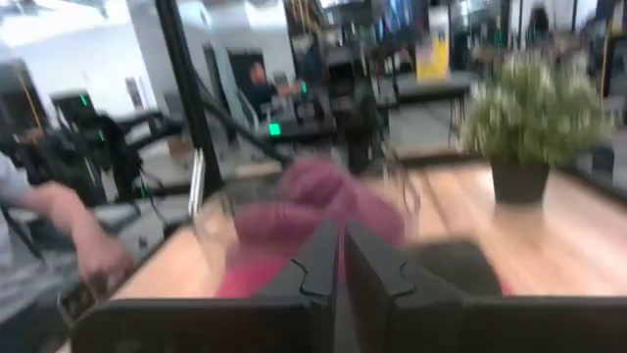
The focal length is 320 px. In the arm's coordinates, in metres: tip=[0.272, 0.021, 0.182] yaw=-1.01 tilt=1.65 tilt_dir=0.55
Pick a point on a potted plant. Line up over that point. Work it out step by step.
Potted plant: pixel (536, 122)
Where the gripper would land: below the image
Error right in the image ~ 0.276 m
Error up in the image ~ 0.307 m
Image right, in the arm's axes = (cos(yaw), sin(yaw)) = (cos(-1.01), sin(-1.01)) = (0.532, -0.847)
Image up, in the arm's axes = (-sin(yaw), cos(yaw)) = (0.847, 0.532)
Move = error right * image right + error up * image up = 0.276 * (0.532, -0.847) + 0.307 * (0.847, 0.532) = (0.407, -0.070) m
Target = tip + move = (0.272, 0.021) + (0.407, -0.070) = (0.679, -0.049) m
Length of the move = sqrt(0.407**2 + (-0.070)**2) = 0.413 m
Lined up already (within 0.02 m)? 0.413 >= 0.02, so no
